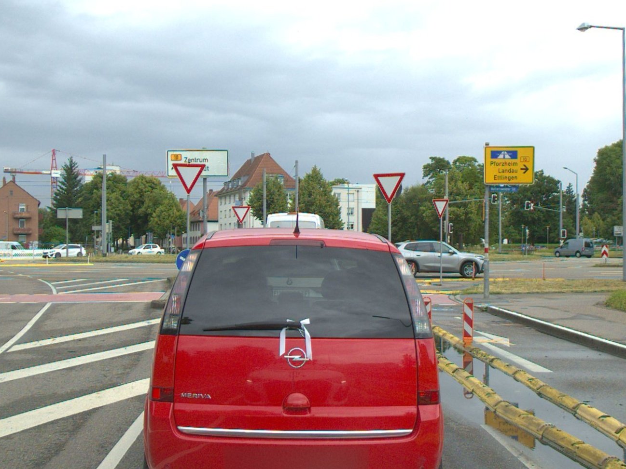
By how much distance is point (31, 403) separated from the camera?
7668 millimetres

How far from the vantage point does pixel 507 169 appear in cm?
2349

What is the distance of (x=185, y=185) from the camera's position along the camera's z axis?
18.9 meters

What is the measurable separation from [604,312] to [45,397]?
13.0 meters

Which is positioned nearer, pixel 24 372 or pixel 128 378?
pixel 128 378

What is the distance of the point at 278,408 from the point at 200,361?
17.9 inches

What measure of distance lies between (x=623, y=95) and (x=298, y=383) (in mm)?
30005

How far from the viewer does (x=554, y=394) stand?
8.13 meters

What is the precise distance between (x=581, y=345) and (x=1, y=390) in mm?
9088

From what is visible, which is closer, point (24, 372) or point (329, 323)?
point (329, 323)

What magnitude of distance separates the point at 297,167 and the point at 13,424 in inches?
2672

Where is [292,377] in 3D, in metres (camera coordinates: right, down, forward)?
(-0.10, 0.68, 3.88)

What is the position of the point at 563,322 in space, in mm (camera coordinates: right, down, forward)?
(4926, 1650, 15388)

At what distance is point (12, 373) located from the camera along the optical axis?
9651mm

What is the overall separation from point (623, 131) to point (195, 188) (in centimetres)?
1936

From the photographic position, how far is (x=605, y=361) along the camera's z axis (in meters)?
11.0

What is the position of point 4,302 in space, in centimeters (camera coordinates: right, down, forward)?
(-917, 193, 2304)

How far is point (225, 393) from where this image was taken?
3.88m

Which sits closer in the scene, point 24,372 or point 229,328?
point 229,328

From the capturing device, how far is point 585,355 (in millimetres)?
11554

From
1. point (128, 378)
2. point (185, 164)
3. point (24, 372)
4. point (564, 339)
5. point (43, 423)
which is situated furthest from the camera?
point (185, 164)

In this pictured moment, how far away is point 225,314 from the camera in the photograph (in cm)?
391

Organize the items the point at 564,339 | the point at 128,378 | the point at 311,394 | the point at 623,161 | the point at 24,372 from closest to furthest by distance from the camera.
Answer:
the point at 311,394
the point at 128,378
the point at 24,372
the point at 564,339
the point at 623,161
